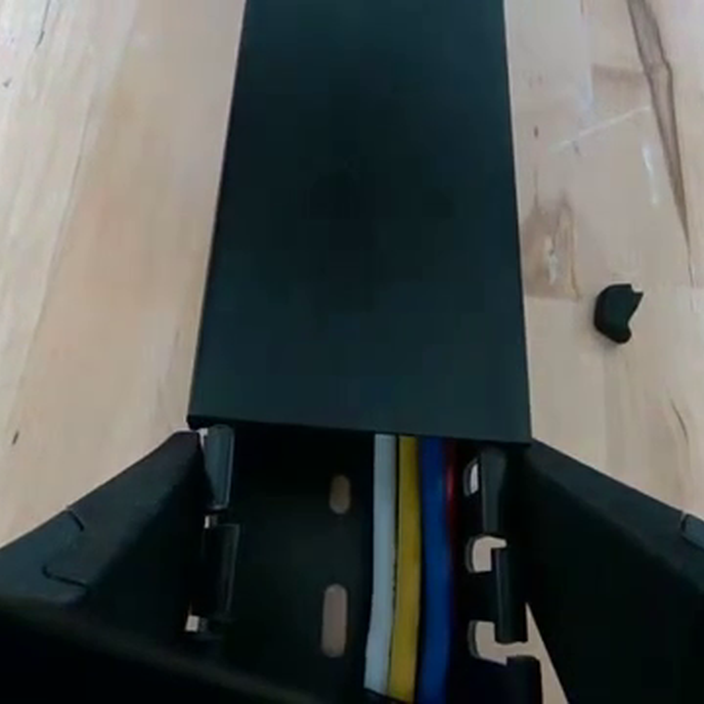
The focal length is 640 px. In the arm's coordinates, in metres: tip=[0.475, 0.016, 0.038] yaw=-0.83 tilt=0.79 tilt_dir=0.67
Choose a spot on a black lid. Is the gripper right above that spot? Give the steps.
Black lid: at (364, 304)
Going straight down, the gripper lands at: (360, 469)
Error right in the picture ~ -0.002 m
Error up in the picture ~ 0.020 m
Picture right, in the arm's axes = (cos(yaw), sin(yaw)) = (cos(-0.83), sin(-0.83)) = (0.675, -0.738)
Picture up, in the arm's axes = (-sin(yaw), cos(yaw)) = (0.738, 0.675)
Move = error right * picture right + error up * picture up = -0.002 * (0.675, -0.738) + 0.020 * (0.738, 0.675) = (0.013, 0.015) m
Target = tip + move = (0.475, 0.016) + (0.013, 0.015) = (0.488, 0.031) m
Length of the move = sqrt(0.013**2 + 0.015**2) = 0.01985 m
Lined up (within 0.02 m)? 0.01985 < 0.02, so yes
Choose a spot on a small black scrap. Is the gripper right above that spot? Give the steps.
Small black scrap: at (616, 306)
Going straight down, the gripper lands at: (360, 469)
Error right in the picture ~ 0.067 m
Error up in the picture ~ 0.047 m
Picture right, in the arm's axes = (cos(yaw), sin(yaw)) = (cos(-0.83), sin(-0.83)) = (0.675, -0.738)
Picture up, in the arm's axes = (-sin(yaw), cos(yaw)) = (0.738, 0.675)
Move = error right * picture right + error up * picture up = 0.067 * (0.675, -0.738) + 0.047 * (0.738, 0.675) = (0.080, -0.018) m
Target = tip + move = (0.475, 0.016) + (0.080, -0.018) = (0.555, -0.002) m
Length of the move = sqrt(0.080**2 + (-0.018)**2) = 0.082 m
Lined up (within 0.02 m)? 0.082 >= 0.02, so no
